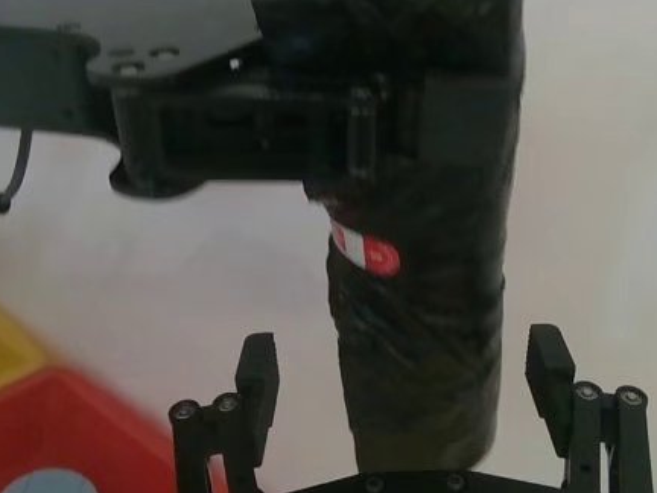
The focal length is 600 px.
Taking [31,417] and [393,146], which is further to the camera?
[31,417]

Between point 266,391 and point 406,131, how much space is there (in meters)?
0.08

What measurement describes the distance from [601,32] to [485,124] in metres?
0.17

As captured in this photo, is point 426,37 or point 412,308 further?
point 412,308

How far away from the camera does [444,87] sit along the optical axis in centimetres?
10.7

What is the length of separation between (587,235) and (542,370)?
126 millimetres

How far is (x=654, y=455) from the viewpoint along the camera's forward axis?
26.4cm

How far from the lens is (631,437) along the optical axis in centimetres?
13.2

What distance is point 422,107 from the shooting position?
0.11 metres

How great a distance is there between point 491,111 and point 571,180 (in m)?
0.17

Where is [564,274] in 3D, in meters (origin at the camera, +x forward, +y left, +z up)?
(0.270, -0.110, -0.013)

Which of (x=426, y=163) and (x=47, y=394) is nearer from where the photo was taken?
(x=426, y=163)

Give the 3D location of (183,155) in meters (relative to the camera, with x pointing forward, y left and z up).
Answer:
(0.115, 0.027, 0.017)

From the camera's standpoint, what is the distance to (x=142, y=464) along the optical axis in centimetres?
39.3

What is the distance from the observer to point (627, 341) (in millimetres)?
261

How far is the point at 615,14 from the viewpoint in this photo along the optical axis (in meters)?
0.23

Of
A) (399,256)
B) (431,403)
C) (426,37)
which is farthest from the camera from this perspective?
(431,403)

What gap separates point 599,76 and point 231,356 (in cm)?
27.0

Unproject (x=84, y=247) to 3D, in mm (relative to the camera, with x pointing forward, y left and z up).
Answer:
(419, 165, 0)

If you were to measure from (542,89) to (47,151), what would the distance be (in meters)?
0.32

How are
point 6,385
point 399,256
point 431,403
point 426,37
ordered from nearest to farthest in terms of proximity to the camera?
point 426,37
point 399,256
point 431,403
point 6,385

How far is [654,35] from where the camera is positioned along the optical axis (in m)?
0.23

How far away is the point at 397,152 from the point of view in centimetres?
11.5
